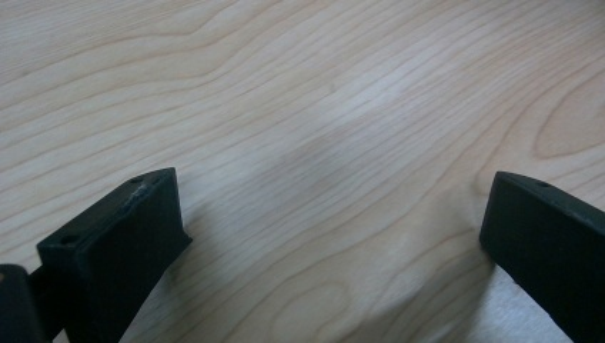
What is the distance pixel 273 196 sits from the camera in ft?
0.33

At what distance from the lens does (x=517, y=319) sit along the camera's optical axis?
85mm

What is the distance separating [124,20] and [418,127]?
0.13 m

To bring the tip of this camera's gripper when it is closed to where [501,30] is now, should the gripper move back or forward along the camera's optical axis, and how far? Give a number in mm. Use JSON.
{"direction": "forward", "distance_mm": 19}

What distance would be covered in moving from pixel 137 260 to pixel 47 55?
0.368 feet

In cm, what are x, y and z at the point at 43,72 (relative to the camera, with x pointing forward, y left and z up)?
(12.1, 10.2, 3.9)

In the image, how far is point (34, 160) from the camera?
4.14 inches

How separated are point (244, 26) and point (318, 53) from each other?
0.04 meters

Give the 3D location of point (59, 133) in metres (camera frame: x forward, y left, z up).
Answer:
(0.110, 0.087, 0.013)

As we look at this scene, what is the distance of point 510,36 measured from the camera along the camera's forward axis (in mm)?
130

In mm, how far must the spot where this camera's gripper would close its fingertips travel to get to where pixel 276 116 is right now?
33

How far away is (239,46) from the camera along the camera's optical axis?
0.13 metres

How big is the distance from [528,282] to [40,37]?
19.1 cm

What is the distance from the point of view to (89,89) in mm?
118

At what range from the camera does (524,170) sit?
10.4 cm

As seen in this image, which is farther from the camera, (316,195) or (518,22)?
(518,22)

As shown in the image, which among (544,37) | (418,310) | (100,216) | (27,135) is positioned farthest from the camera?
(544,37)

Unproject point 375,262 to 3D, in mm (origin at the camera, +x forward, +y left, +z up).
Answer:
(91, -22, -27)

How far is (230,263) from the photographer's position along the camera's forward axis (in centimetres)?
9.1

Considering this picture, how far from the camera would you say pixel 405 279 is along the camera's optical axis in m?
0.09

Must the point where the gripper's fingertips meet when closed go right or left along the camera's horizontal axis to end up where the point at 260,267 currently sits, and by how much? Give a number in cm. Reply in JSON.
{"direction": "left", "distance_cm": 2.3}

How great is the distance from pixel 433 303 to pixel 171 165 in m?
0.09

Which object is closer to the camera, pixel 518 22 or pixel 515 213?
pixel 515 213

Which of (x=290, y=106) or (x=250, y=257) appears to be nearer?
(x=250, y=257)

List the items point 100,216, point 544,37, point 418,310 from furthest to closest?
point 544,37 → point 418,310 → point 100,216

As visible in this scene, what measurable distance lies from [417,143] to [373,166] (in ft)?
0.06

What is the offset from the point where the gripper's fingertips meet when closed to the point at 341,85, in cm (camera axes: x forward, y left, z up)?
(0.6, -0.5, 4.0)
